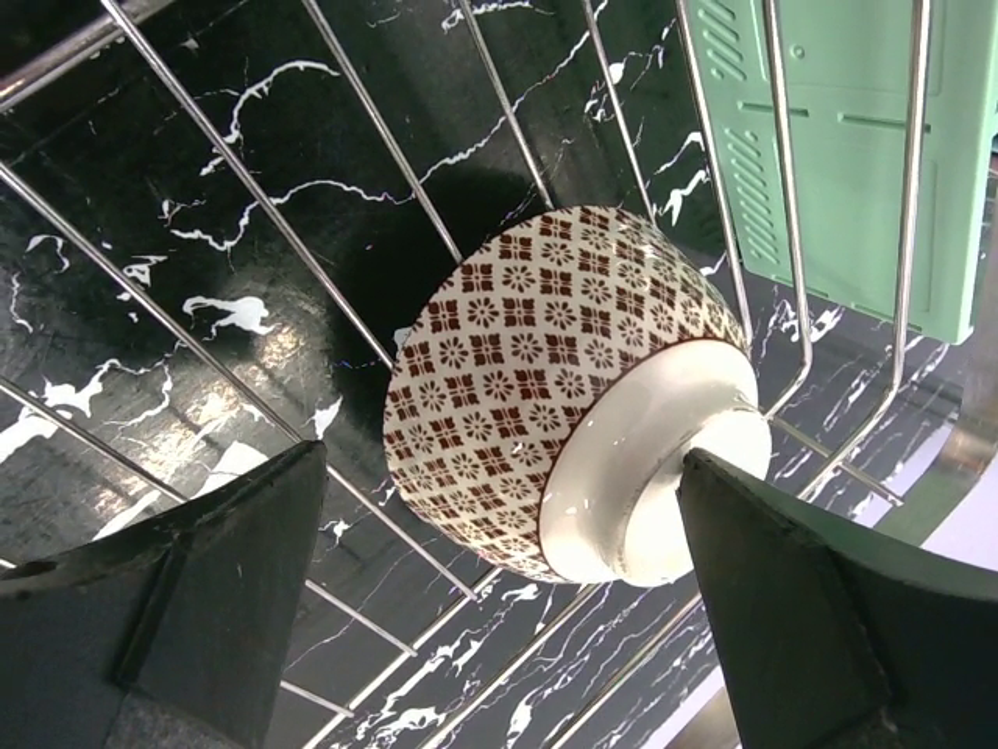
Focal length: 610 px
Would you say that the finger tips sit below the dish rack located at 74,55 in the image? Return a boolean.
True

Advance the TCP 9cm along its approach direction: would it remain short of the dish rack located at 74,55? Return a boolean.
False

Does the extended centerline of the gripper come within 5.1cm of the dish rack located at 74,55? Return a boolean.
False

